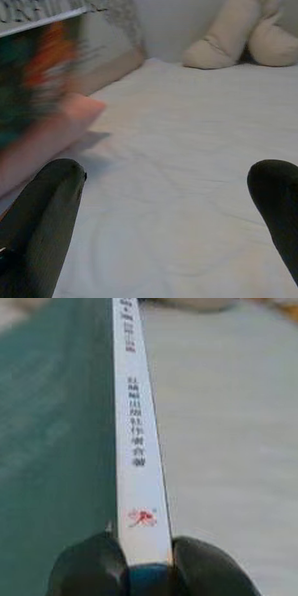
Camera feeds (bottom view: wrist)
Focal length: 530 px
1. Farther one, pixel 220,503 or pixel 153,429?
pixel 220,503
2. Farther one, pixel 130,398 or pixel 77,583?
pixel 130,398
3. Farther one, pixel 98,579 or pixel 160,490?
pixel 160,490
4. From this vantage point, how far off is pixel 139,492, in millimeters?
about 104 millimetres
